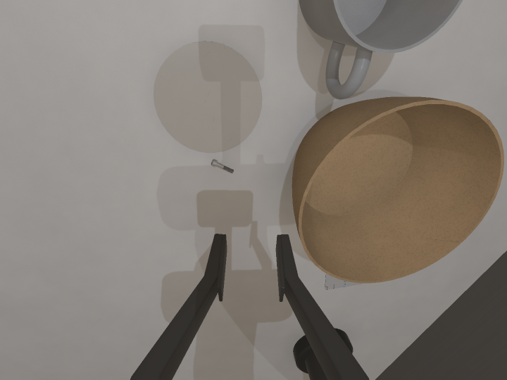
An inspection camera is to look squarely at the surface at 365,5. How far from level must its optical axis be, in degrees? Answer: approximately 90°
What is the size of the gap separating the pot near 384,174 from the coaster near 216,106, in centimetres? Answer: approximately 4.5cm
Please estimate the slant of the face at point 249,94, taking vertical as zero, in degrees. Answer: approximately 90°
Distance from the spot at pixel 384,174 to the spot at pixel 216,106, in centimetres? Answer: approximately 18.6cm
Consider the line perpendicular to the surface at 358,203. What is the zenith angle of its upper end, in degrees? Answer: approximately 0°
